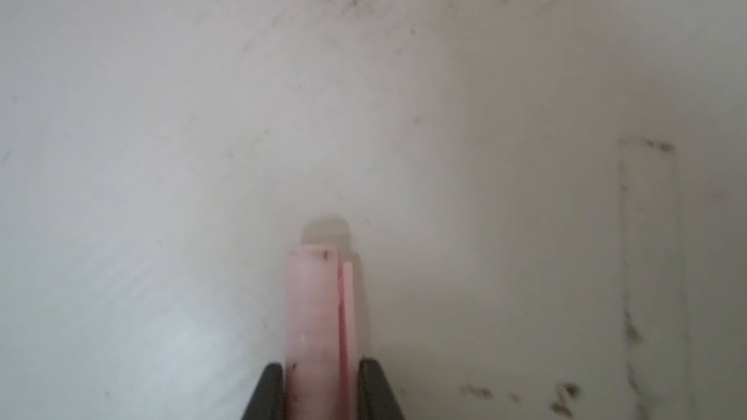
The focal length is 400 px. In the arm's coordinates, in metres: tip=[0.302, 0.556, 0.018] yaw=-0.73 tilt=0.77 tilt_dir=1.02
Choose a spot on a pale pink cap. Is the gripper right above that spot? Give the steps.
Pale pink cap: pixel (313, 305)
Going straight down, the gripper lands at: (315, 386)
Gap right in the image ≈ 0.000 m
Gap up in the image ≈ 0.018 m
Image right, in the arm's axes = (cos(yaw), sin(yaw)) = (cos(-0.73), sin(-0.73)) = (0.745, -0.667)
Image up, in the arm's axes = (-sin(yaw), cos(yaw)) = (0.667, 0.745)
Move = gap right × image right + gap up × image up = 0.000 × (0.745, -0.667) + 0.018 × (0.667, 0.745) = (0.012, 0.013) m
New position = tip + move = (0.302, 0.556) + (0.012, 0.013) = (0.314, 0.569) m
Distance to move = √(0.012² + 0.013²) = 0.018 m
Lined up (within 0.02 m)? 0.018 < 0.02, so yes
